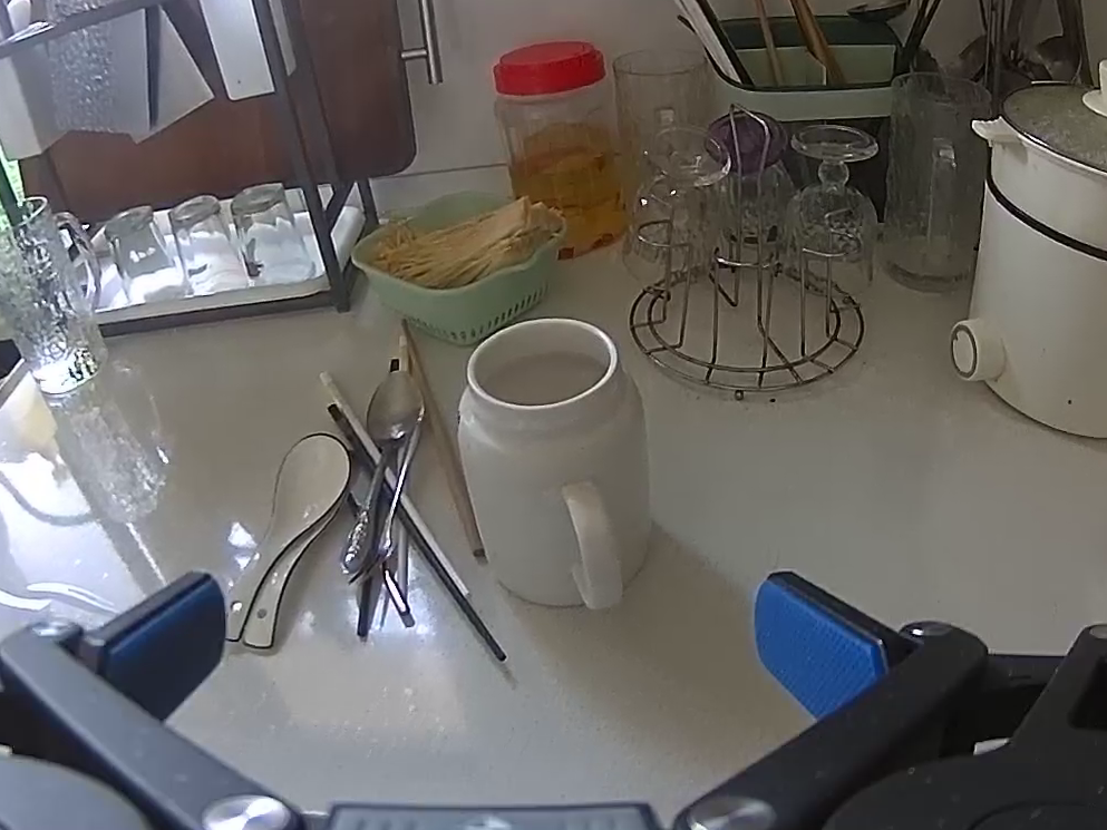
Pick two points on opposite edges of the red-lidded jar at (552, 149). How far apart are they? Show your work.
Actual span ≈ 9.0 cm
Opposite edges: (508, 156), (614, 141)
Span in pixels = √((614 − 508)² + (156 − 141)²) = 107 px
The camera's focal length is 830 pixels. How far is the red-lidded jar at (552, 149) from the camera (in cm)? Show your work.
Depth = focal length × actual span ÷ span in pixels = 830 × 9.0 ÷ 107 = 69.8 cm
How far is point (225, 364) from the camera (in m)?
0.644
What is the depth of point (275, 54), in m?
0.556
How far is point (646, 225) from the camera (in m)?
0.558
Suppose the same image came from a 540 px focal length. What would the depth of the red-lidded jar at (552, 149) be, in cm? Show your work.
Depth = focal length × actual span ÷ span in pixels = 540 × 9.0 ÷ 107 = 45.4 cm
